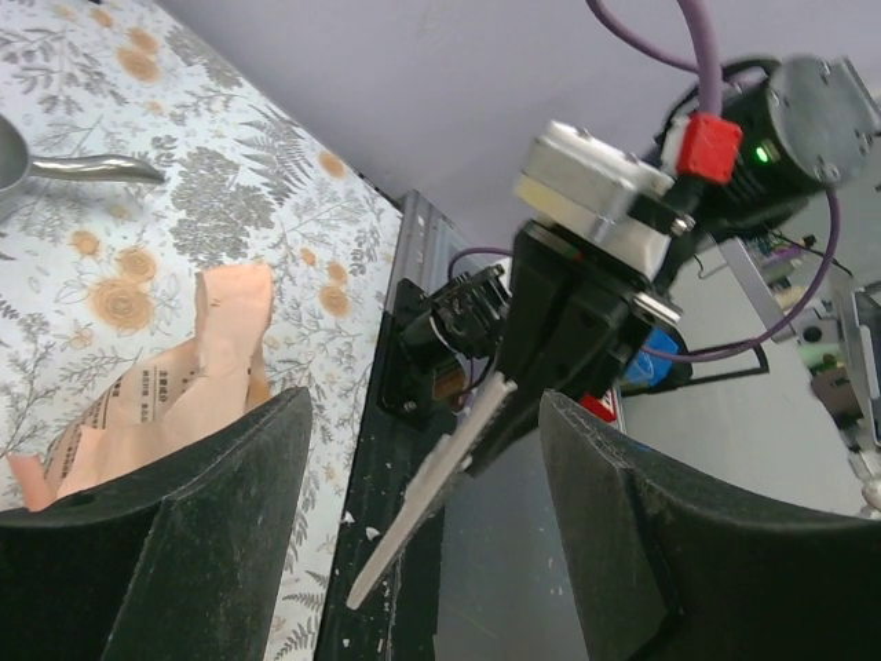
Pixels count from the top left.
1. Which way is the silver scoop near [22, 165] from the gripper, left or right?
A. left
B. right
A.
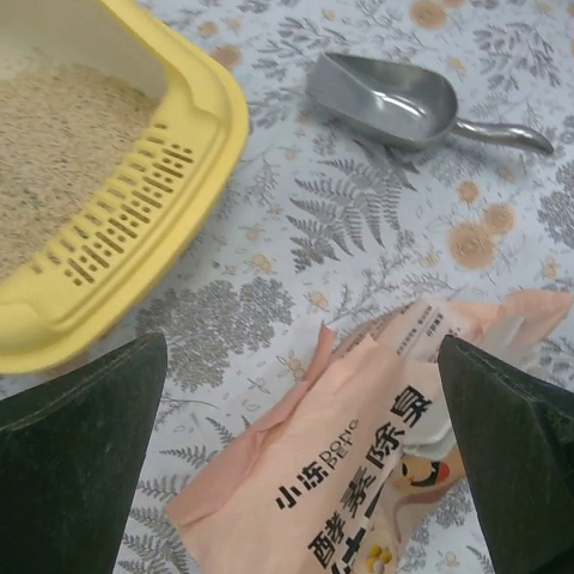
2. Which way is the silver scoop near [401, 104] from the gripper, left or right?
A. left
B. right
B.
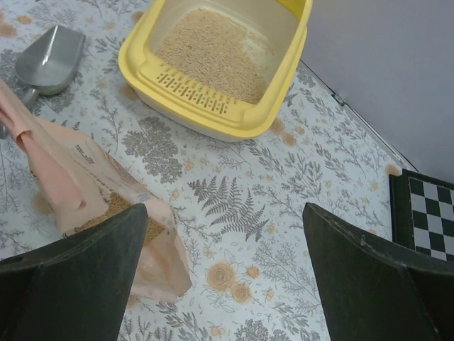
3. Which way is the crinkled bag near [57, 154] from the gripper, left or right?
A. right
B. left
B.
